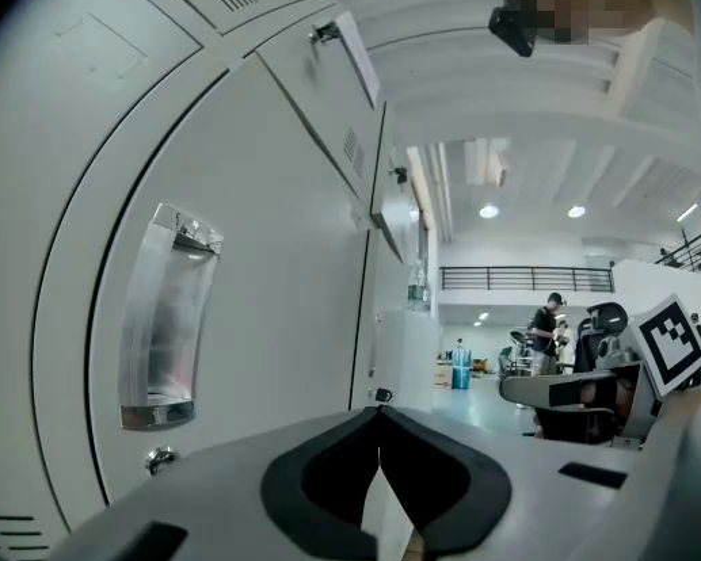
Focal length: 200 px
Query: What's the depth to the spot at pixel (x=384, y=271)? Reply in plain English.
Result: From the lens, the spot at pixel (x=384, y=271) is about 0.41 m away.
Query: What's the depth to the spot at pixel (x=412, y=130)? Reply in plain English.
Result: From the lens, the spot at pixel (x=412, y=130) is about 1.34 m away.
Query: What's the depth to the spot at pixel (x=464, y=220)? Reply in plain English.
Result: From the lens, the spot at pixel (x=464, y=220) is about 5.29 m away.
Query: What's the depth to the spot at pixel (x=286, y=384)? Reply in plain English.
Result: From the lens, the spot at pixel (x=286, y=384) is about 0.17 m away.
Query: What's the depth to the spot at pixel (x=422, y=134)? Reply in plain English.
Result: From the lens, the spot at pixel (x=422, y=134) is about 1.34 m away.
